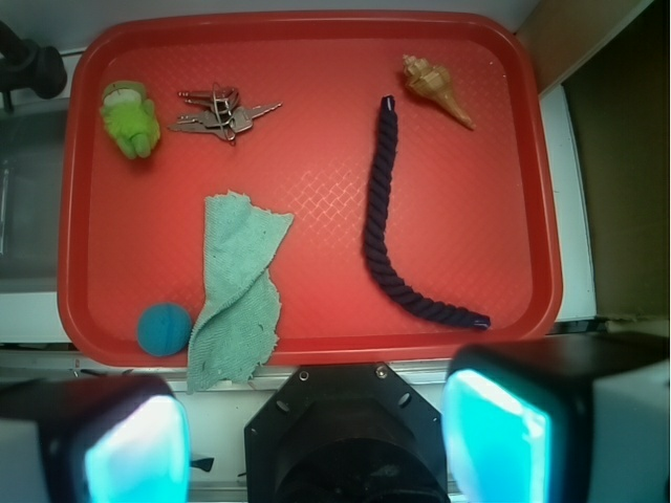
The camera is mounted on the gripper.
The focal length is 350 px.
Work out how far the spot at 146,221 is from the camera's viewpoint. Report lengths in mm.
It's roughly 285 millimeters from the lens.
Work out how far the spot at 454,323 is from the camera's viewpoint. Report lengths in mm.
It's roughly 277 millimeters from the lens.
Work out how far the spot at 252,212 is from the camera's viewpoint. Report lengths in mm.
It's roughly 284 millimeters from the lens.
Work out how far the spot at 209,393 is from the camera's viewpoint. Report lengths in mm.
It's roughly 278 millimeters from the lens.
Work out how far the spot at 536,245 is from the camera's viewpoint. Report lengths in mm.
It's roughly 287 millimeters from the lens.
Work out how far the spot at 124,87 is from the camera's viewpoint. Report lengths in mm.
It's roughly 272 millimeters from the lens.
